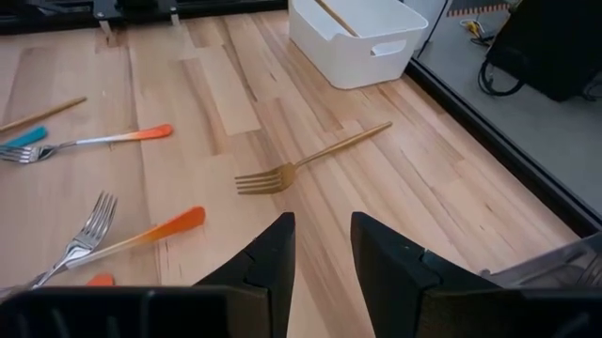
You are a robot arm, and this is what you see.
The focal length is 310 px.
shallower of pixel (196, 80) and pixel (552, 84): pixel (196, 80)
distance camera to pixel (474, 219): 307 mm
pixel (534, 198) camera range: 332 mm
